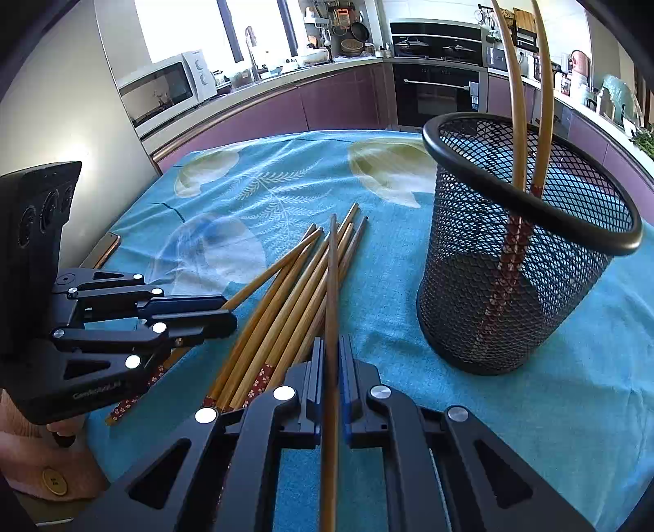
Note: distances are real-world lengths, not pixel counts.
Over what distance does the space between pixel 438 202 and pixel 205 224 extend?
22.1 centimetres

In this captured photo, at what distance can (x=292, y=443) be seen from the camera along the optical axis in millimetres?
66

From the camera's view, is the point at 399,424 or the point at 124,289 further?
the point at 124,289

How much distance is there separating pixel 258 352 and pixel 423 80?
236.6 centimetres

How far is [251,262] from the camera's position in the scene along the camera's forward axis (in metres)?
0.181

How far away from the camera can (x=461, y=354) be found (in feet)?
0.340

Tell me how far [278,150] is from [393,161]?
0.488ft

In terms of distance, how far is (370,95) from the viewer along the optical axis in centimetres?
156.5

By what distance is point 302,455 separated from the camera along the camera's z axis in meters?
0.097

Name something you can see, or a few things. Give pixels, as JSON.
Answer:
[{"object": "mesh cup", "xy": [523, 246]}]

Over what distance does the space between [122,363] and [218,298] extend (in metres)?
0.080

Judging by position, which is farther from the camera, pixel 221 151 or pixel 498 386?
pixel 221 151

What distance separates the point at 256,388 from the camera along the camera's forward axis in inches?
4.56

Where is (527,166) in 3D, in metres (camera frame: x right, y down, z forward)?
(0.083, -0.049, 0.072)

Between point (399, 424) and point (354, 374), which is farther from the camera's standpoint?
point (354, 374)

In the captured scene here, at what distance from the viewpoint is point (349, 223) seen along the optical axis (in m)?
0.184

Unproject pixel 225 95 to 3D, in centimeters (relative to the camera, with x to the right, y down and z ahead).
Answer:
(-41.0, -74.1, 72.2)

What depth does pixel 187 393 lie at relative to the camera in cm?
12.3
